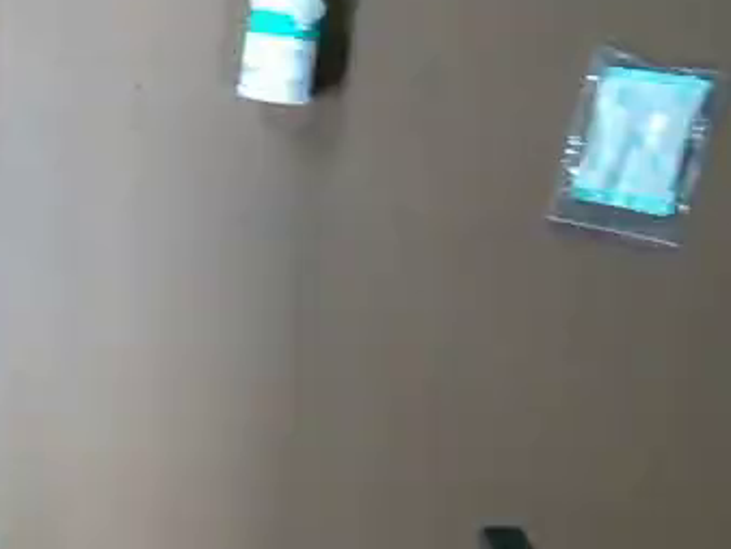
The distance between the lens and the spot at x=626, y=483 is 0.627 m.
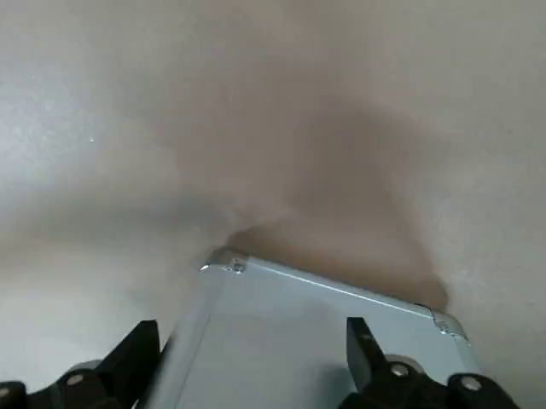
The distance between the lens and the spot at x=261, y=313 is 0.159 m.
